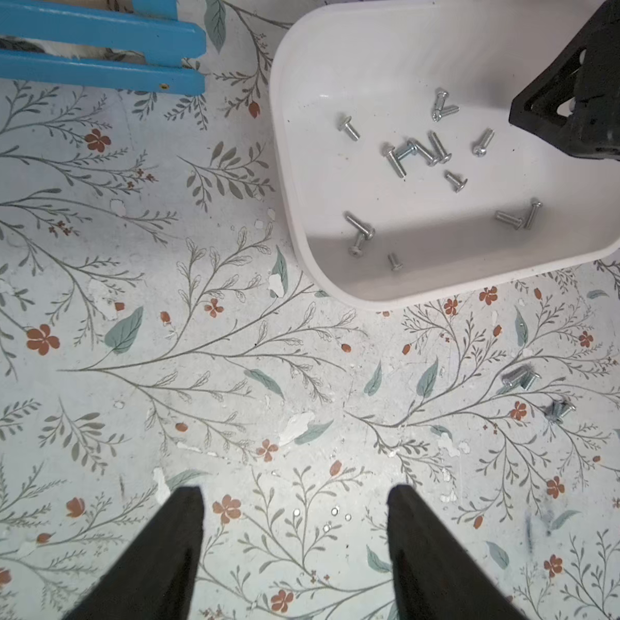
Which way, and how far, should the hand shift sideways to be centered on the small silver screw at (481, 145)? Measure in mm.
right: 144
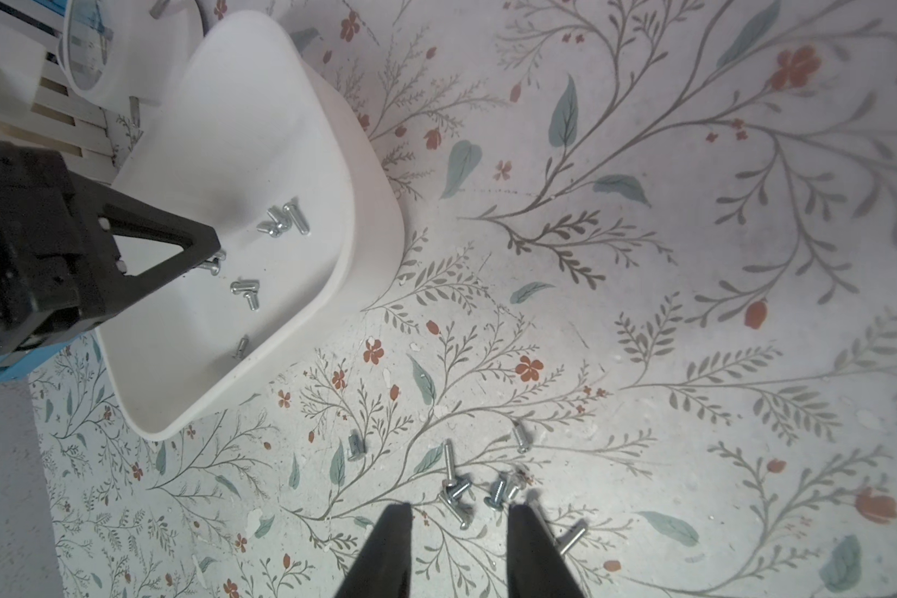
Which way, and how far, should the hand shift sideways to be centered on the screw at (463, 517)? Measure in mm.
right: 3
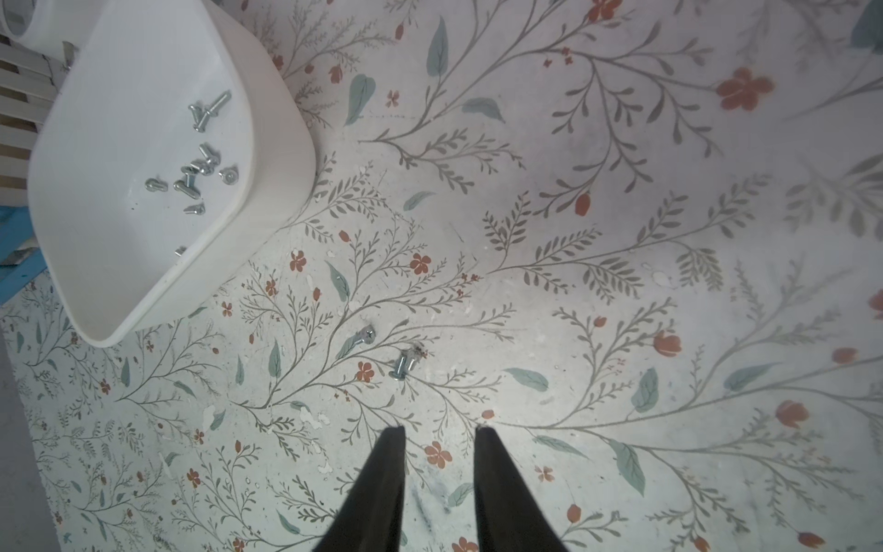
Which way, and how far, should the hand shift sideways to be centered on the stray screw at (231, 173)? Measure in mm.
left: 173
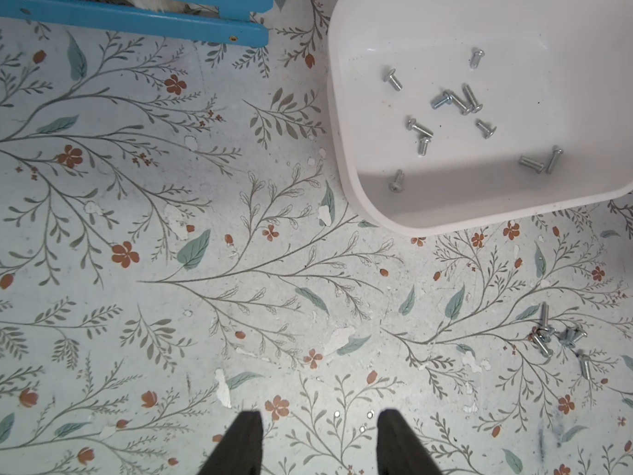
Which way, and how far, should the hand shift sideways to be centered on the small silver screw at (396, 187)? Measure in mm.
right: 59
